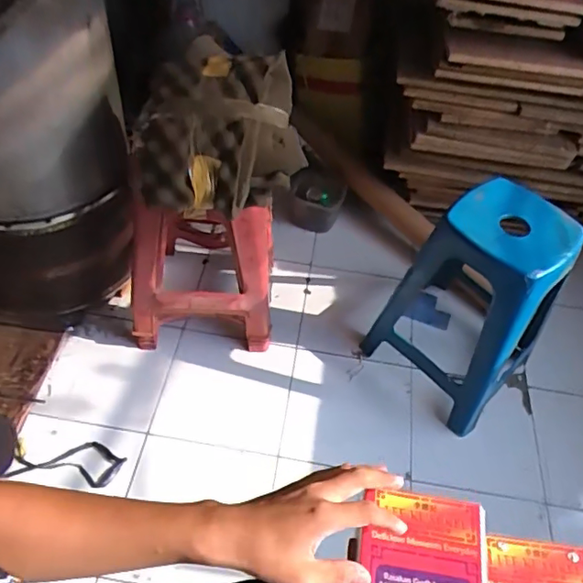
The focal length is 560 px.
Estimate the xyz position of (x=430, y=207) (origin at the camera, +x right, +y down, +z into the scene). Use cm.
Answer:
(49.4, -29.9, 198.5)

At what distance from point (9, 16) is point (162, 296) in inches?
29.64

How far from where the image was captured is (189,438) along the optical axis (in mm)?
1404

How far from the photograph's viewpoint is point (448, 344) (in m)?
1.696

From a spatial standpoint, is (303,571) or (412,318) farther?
(412,318)

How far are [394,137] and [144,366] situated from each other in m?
1.024

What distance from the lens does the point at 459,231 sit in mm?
1198

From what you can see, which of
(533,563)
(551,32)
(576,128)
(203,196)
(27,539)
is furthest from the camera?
(576,128)

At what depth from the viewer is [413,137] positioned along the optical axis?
1660mm

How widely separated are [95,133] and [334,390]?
2.961 ft

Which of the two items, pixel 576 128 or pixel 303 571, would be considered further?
pixel 576 128

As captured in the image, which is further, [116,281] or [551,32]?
[116,281]

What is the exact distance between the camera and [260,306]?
148.3 centimetres

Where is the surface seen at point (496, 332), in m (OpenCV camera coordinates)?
(0.471, 0.094, 1.283)

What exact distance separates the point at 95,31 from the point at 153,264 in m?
0.515

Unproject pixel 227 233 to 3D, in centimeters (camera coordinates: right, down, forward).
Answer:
(-19.0, -17.4, 166.3)

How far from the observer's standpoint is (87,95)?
1252 mm

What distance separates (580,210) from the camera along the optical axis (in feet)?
6.192

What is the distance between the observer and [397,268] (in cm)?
184.3

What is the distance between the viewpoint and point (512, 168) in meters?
1.683

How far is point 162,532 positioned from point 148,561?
0.117 ft

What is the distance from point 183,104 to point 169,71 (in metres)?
0.090

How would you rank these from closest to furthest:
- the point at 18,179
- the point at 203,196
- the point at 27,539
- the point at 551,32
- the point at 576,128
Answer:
the point at 27,539, the point at 203,196, the point at 18,179, the point at 551,32, the point at 576,128
